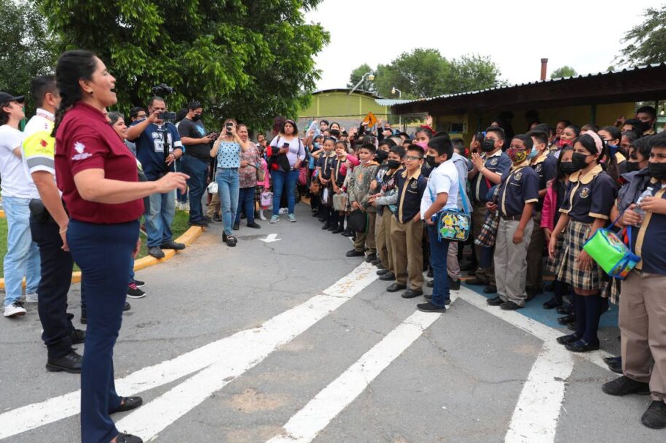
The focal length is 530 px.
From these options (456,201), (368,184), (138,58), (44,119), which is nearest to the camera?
(44,119)

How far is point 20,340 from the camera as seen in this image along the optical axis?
4795mm

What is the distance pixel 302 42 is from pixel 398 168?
13676mm

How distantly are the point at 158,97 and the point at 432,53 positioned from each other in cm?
7588

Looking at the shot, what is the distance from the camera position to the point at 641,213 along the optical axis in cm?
371

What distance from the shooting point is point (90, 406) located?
3082mm

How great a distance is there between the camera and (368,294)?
6.30 m

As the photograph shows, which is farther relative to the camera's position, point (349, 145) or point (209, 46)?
point (209, 46)

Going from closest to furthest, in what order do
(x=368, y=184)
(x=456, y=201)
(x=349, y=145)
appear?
(x=456, y=201) → (x=368, y=184) → (x=349, y=145)

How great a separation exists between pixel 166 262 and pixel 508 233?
15.5 feet

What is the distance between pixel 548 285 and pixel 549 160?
5.37 feet

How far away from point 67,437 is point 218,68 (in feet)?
42.8

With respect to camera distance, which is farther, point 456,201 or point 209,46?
point 209,46

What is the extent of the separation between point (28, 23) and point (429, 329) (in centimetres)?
2705

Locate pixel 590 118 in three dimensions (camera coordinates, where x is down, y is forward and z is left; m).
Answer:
(-2.24, 11.38, -5.60)

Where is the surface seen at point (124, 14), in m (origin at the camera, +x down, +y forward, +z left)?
(-5.34, 13.67, 5.36)

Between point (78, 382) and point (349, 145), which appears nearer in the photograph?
point (78, 382)

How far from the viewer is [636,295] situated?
12.2ft

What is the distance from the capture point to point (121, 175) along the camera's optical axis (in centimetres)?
299

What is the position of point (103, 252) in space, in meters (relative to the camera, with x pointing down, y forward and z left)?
(0.17, 2.97, 1.29)

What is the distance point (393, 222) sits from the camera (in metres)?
6.39

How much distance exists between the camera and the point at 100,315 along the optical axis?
3.05 metres

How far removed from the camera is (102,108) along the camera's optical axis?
125 inches
